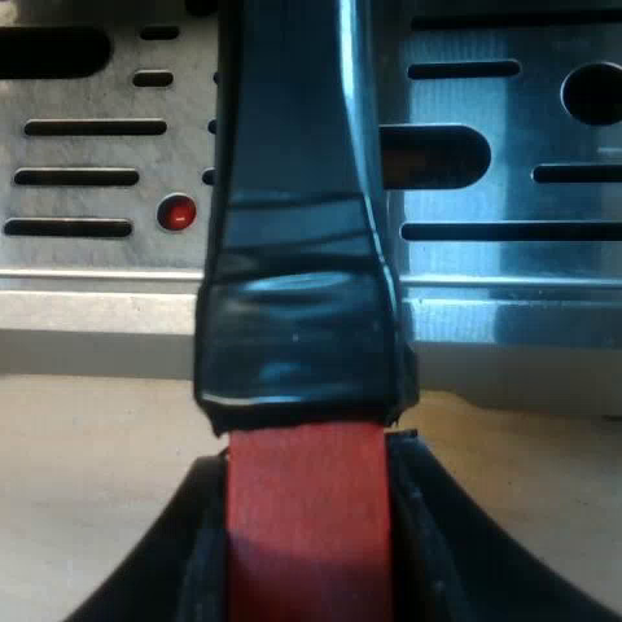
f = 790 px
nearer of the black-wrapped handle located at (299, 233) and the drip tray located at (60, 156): black-wrapped handle
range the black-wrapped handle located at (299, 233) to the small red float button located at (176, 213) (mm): 113
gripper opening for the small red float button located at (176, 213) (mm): 11
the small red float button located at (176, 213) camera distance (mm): 218
